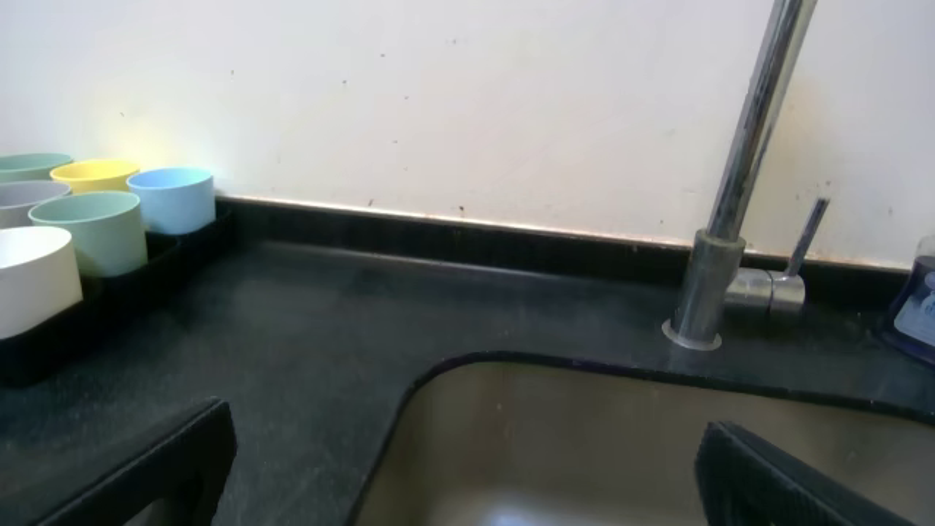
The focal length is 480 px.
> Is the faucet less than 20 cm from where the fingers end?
no
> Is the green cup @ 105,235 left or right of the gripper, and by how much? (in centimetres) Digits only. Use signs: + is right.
-29.7
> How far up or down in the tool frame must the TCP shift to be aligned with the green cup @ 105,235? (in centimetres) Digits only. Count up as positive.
-8.3
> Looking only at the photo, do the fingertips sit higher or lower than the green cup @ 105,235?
lower
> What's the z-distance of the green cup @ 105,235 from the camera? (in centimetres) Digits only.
38.4
